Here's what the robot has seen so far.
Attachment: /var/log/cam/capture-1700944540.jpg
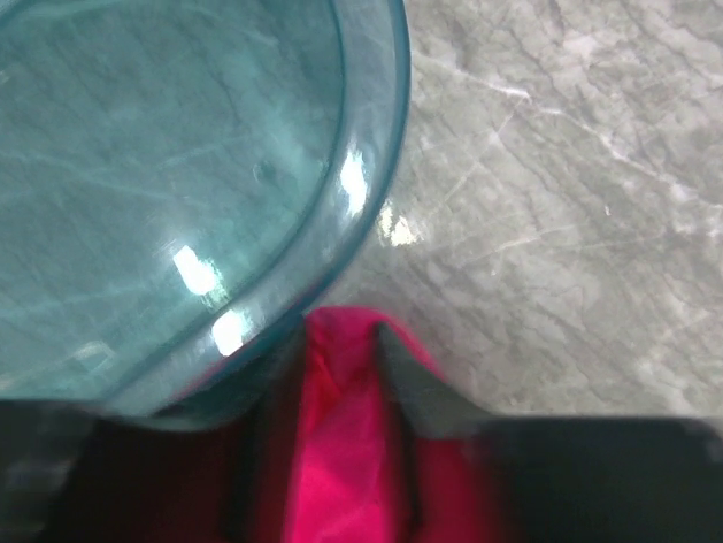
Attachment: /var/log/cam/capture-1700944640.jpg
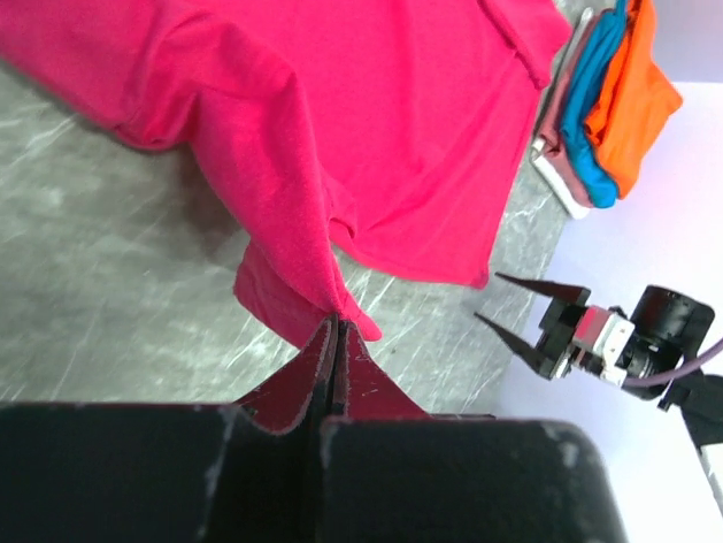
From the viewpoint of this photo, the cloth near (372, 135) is 354 millimetres away.
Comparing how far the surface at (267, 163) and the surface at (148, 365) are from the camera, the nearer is the surface at (267, 163).
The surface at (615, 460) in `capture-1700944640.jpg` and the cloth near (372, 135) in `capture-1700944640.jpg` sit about 695 millimetres from each other.
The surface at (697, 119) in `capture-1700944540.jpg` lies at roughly 179 millimetres from the camera.
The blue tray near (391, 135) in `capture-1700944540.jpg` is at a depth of 187 millimetres.
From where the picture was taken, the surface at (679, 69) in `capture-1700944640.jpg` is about 799 millimetres away.
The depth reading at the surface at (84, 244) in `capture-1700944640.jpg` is 225 millimetres.
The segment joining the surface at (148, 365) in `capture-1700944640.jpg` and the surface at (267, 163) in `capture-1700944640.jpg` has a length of 154 millimetres.
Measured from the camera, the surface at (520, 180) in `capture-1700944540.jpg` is 184 millimetres away.
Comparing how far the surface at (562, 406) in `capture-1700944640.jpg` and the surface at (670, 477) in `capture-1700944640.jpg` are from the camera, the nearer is the surface at (670, 477) in `capture-1700944640.jpg`.
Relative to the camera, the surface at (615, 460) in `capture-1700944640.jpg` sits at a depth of 730 millimetres.
